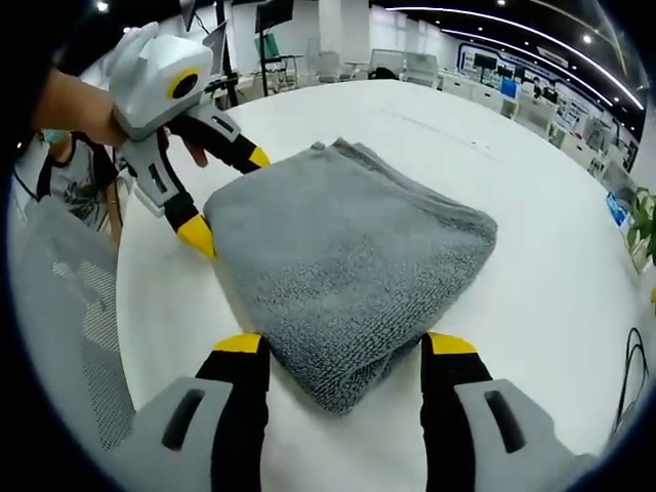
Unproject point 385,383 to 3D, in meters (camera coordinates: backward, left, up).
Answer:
(-0.110, -0.029, -0.088)

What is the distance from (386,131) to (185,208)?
33.8 cm

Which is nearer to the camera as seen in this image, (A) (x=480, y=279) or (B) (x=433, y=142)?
(A) (x=480, y=279)

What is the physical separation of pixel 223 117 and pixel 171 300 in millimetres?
180

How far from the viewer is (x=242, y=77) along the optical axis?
1.924 m

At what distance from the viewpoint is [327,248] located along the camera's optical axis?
136 millimetres

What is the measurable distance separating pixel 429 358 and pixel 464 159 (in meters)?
0.321

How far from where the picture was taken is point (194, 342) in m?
0.124

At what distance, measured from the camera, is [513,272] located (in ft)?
0.505

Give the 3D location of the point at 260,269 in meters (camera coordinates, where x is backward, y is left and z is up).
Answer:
(-0.127, 0.048, -0.018)

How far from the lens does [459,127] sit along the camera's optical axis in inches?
15.53

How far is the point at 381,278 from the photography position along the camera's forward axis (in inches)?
4.56

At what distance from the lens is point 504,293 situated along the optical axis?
141 millimetres

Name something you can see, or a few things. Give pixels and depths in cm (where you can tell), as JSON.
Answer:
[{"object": "towel", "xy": [350, 256], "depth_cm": 13.0}, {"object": "table", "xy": [552, 287]}]

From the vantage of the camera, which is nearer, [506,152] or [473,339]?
[473,339]

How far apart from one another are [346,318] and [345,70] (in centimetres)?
391.3

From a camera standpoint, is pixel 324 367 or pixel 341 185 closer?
pixel 324 367

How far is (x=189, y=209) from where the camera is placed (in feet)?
0.464
